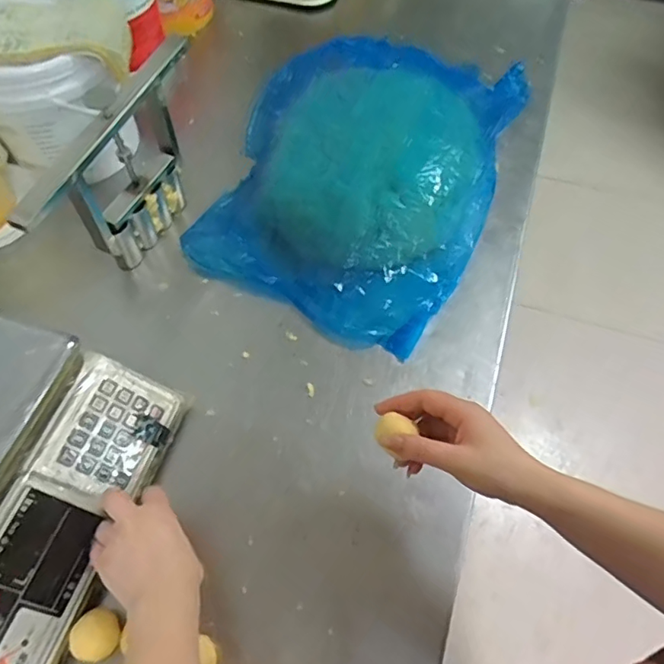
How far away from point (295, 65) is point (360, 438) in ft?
2.032

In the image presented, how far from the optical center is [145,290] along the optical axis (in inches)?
31.00

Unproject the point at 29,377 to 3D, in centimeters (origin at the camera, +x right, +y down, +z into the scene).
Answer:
(-29.6, 4.4, 53.0)

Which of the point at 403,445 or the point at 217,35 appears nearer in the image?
the point at 403,445

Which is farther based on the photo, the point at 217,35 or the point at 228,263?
the point at 217,35

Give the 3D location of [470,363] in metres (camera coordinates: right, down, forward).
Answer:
(0.172, 0.039, 0.671)

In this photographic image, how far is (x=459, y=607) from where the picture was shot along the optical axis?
1.264 m

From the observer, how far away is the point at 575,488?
43.3 cm

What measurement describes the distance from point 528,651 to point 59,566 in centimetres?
112.6

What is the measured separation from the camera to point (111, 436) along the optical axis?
56.6 centimetres

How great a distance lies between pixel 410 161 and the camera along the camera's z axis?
71.3 cm

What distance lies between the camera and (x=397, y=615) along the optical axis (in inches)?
20.72

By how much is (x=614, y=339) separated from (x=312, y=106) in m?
1.247

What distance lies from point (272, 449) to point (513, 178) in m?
0.562

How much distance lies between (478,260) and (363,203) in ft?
0.631

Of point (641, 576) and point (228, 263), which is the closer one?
point (641, 576)

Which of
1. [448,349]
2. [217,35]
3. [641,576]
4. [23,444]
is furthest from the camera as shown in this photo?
[217,35]

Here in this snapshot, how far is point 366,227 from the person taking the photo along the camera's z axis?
69.0cm

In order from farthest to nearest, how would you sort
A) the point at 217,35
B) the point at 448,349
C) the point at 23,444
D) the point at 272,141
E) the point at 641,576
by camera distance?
the point at 217,35 → the point at 272,141 → the point at 448,349 → the point at 23,444 → the point at 641,576

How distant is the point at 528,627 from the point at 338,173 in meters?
1.120

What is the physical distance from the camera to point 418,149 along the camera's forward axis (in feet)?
2.397

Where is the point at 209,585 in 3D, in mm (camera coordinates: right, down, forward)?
(-123, 256, 546)

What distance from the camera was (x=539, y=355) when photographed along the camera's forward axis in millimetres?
1581
